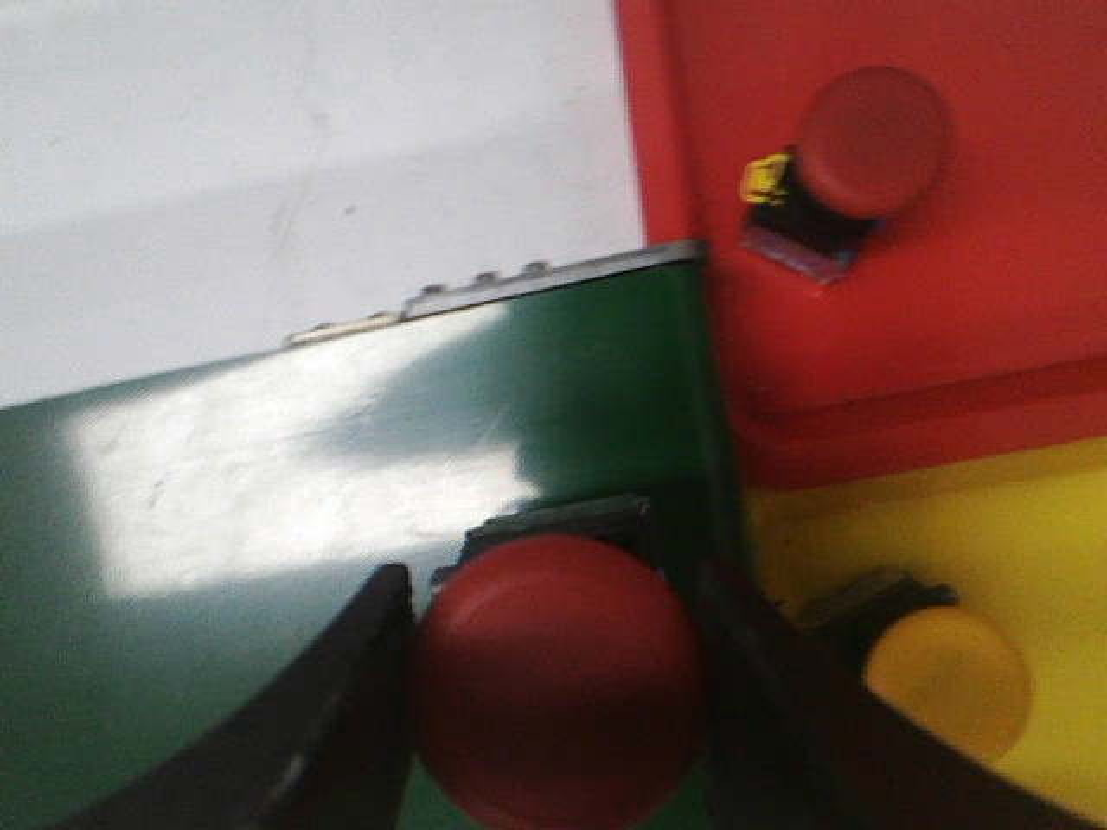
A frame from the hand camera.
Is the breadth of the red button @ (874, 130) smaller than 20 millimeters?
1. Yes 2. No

2

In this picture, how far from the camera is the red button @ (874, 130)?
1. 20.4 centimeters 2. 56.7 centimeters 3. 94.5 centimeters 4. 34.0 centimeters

1

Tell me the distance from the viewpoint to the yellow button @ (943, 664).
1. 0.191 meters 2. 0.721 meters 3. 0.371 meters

1

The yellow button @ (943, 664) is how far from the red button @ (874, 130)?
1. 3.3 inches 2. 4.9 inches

2

